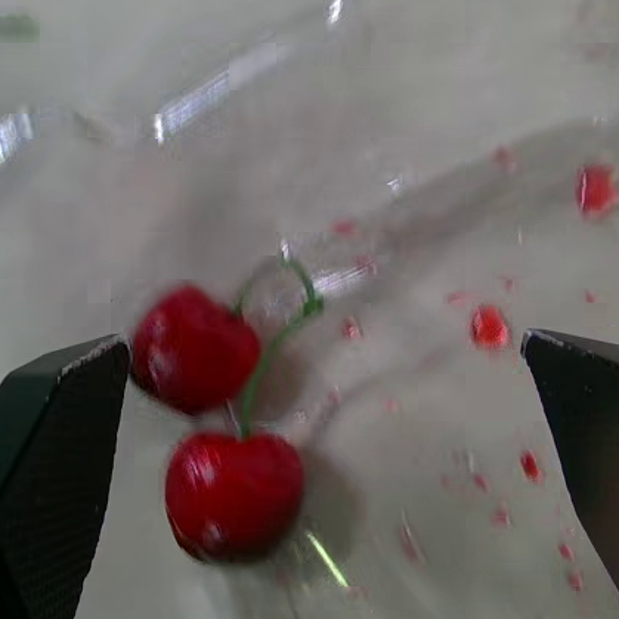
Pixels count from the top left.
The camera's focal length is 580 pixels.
Measure the width of the red cherry at (232, 488) from the image.
a) 0.014 m
b) 0.031 m
b
Find the distance between the red cherry at (232, 488) and the camera.
a) 0.127 m
b) 0.047 m
c) 0.077 m
d) 0.029 m
a
